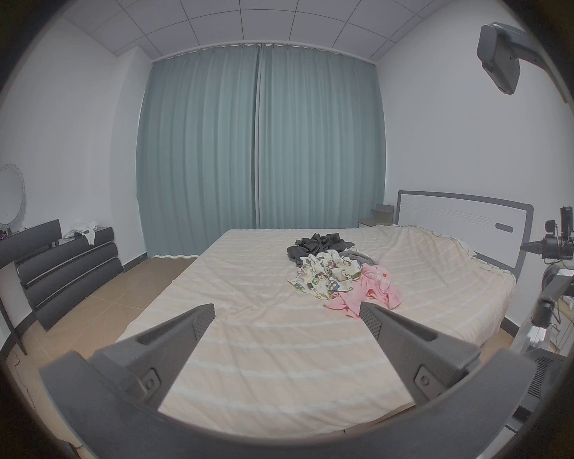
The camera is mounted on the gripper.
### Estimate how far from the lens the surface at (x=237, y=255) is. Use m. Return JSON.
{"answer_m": 0.90}

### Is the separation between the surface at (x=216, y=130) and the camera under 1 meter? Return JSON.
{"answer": false}

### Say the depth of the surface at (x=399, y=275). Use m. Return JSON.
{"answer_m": 0.62}

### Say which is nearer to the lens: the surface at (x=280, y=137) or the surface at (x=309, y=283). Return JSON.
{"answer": "surface at (x=309, y=283)"}

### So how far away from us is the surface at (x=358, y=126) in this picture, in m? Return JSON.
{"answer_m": 1.66}

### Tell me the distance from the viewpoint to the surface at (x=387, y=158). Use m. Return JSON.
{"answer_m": 1.75}

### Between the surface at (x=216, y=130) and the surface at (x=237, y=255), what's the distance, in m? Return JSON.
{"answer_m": 1.50}

